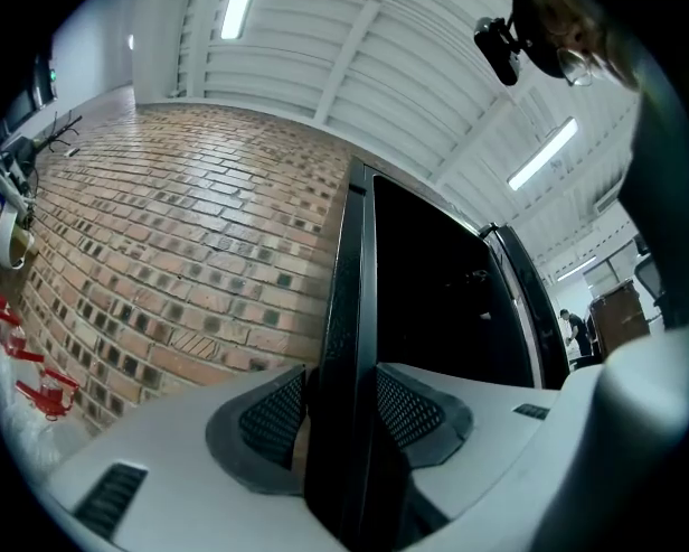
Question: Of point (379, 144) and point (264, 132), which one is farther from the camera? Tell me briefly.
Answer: The farther one is point (379, 144).

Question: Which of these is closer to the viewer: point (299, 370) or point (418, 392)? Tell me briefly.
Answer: The nearer one is point (418, 392).

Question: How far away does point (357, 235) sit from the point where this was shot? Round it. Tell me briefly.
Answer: Roughly 14 cm from the viewpoint.

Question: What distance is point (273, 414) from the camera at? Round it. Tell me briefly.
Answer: I'd estimate 6 cm.

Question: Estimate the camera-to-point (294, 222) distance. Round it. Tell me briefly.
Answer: It's roughly 59 cm from the lens.

